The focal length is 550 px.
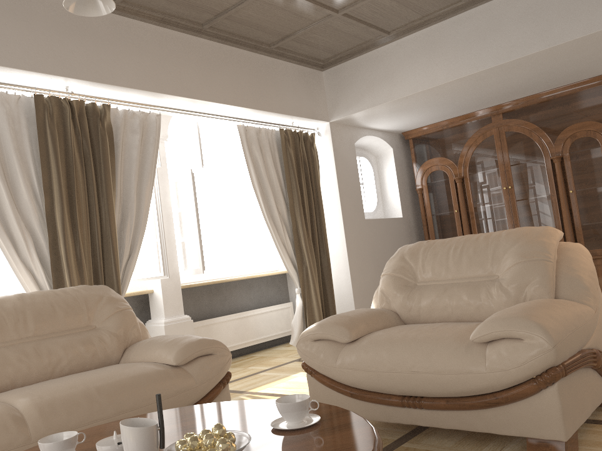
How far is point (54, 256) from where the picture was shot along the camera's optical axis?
3.59 metres

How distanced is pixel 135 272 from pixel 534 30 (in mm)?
3829

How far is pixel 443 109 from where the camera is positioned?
6.00 m

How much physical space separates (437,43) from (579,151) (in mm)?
1911

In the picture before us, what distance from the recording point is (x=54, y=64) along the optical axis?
366 cm

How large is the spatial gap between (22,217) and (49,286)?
0.48 metres

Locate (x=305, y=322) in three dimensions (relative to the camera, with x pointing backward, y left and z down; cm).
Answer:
(-536, -4, 93)

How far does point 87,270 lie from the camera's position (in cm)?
376

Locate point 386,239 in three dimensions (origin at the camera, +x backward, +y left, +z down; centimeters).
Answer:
(-638, -98, 16)

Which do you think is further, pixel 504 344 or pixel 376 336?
pixel 376 336

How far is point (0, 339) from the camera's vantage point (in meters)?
2.63

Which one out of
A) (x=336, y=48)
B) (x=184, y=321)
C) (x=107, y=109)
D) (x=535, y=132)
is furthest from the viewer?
(x=535, y=132)

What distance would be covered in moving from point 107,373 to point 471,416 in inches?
63.4

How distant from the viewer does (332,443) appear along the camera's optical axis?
56.6 inches

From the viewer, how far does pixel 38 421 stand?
6.98 ft

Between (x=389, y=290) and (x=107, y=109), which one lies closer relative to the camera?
(x=389, y=290)

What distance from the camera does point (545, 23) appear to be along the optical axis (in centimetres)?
443

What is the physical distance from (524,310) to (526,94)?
4228 mm

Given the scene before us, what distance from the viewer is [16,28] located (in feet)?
11.5

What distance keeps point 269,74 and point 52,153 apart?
7.62 ft

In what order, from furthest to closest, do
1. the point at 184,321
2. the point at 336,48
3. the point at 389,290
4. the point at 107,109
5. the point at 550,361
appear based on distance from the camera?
the point at 336,48 > the point at 184,321 > the point at 107,109 > the point at 389,290 > the point at 550,361

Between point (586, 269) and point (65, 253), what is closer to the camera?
point (586, 269)

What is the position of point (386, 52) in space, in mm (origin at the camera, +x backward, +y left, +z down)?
(-5396, -828, -1690)
